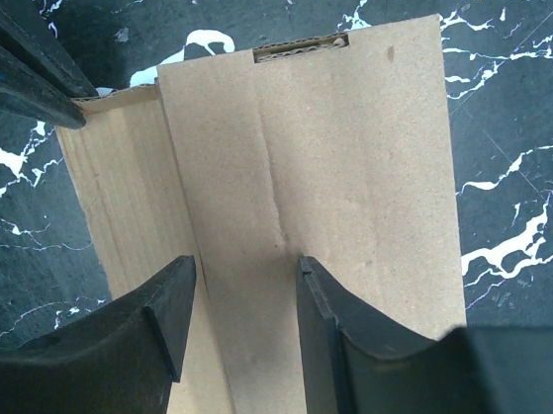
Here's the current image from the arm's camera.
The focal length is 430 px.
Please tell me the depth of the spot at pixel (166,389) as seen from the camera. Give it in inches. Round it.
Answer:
4
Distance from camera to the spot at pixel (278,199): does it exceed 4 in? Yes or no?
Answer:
yes
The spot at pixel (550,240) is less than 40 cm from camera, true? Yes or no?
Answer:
yes
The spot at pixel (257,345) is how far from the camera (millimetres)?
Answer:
153
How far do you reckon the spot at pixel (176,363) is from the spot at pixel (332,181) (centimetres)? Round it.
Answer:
7
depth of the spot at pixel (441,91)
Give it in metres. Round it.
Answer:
0.14
